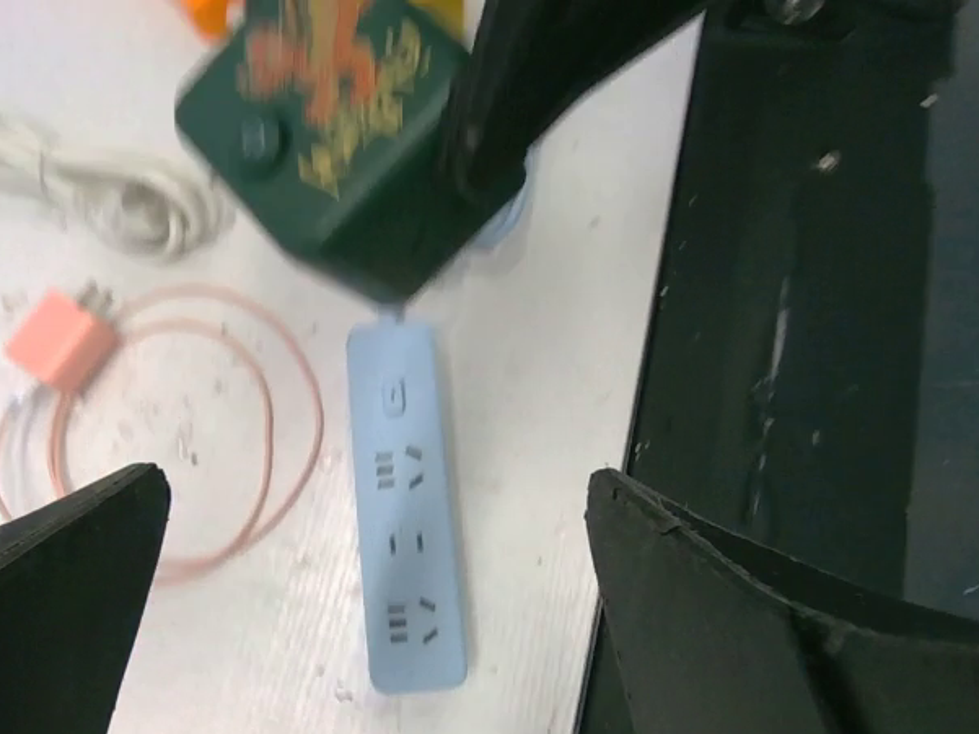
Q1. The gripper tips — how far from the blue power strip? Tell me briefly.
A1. Roughly 184 millimetres.

